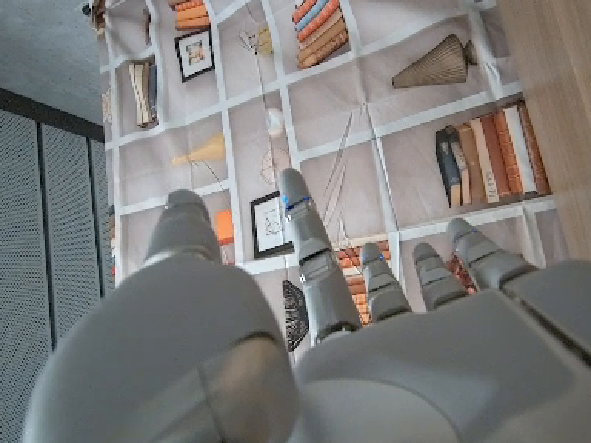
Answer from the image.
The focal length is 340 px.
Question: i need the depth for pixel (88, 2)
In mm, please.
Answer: 1007 millimetres from the camera.

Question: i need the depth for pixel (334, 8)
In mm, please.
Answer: 657 millimetres from the camera.

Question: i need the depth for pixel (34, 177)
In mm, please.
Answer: 1422 millimetres from the camera.

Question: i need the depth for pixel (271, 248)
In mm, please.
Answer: 643 millimetres from the camera.

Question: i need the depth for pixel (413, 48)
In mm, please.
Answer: 581 millimetres from the camera.

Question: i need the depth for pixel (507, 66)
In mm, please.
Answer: 505 millimetres from the camera.

